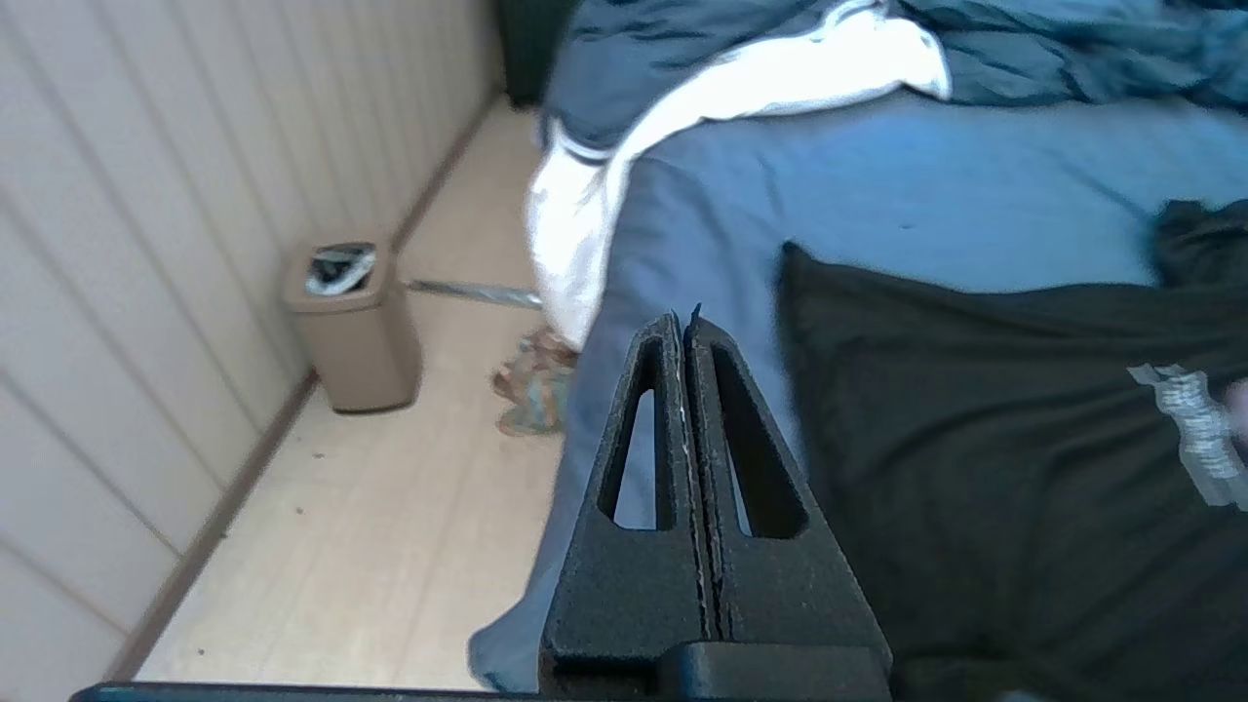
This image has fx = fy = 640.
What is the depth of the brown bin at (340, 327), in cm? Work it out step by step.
Actual size ≈ 18.5 cm
Opposite edges: (303, 337), (408, 310)
Size in the image = √((408 − 303)² + (337 − 310)²) = 108 px
Depth = focal length × actual size ÷ size in the image = 640 × 18.5 ÷ 108 = 109.6 cm
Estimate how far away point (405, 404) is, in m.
1.27
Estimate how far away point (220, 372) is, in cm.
105.3
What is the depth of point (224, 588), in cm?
100.9
